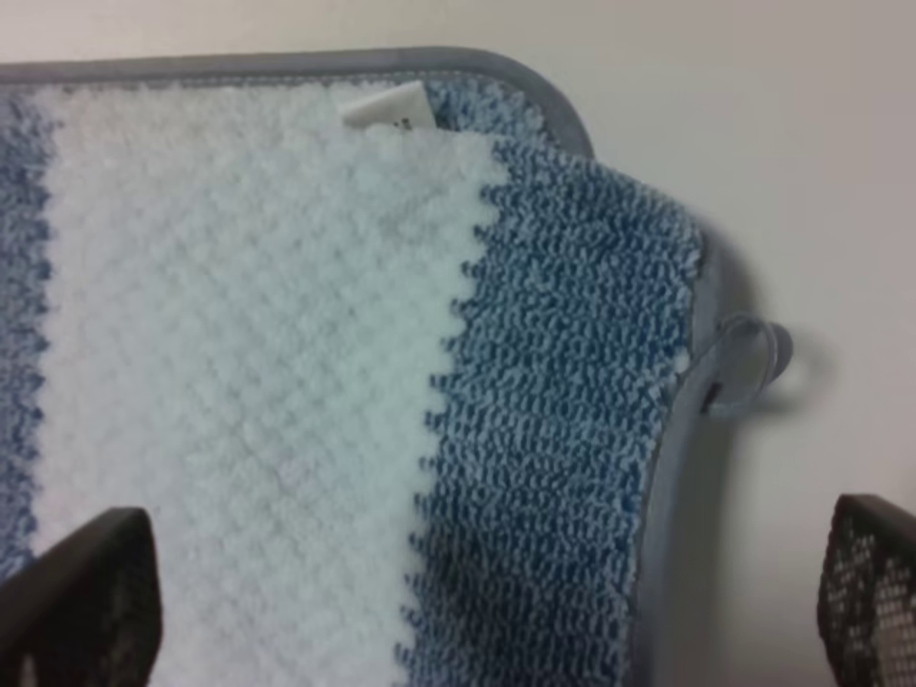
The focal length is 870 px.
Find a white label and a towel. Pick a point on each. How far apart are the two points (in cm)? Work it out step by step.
White label: at (385, 106), depth ≈ 19.7 cm
Towel: at (286, 372), depth ≈ 19.0 cm
Gap in the image plane ≈ 6.3 cm
Depth gap = 19.7 - 19.0 = 0.7 cm
Distance = √(gap in the image plane² + depth gap²) = √(6.3² + 0.7²) = 6.3 cm
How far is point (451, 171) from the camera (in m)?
0.18
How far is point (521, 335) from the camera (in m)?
0.18
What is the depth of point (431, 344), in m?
0.19
